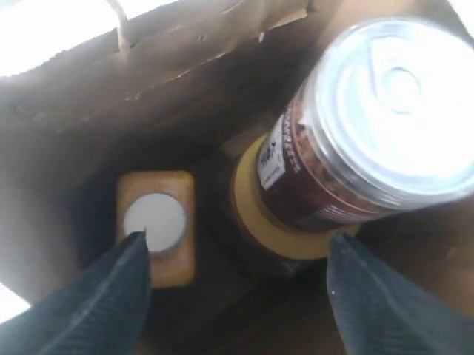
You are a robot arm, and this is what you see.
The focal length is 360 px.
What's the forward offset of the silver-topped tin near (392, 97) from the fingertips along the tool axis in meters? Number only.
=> 0.032
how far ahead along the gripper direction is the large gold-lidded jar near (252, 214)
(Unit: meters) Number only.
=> 0.104
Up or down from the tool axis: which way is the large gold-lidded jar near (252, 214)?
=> down
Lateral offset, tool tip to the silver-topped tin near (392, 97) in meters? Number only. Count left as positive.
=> -0.055
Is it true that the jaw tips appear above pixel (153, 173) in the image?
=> No
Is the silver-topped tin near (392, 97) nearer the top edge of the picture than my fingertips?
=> Yes
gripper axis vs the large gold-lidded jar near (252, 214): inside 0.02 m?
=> No
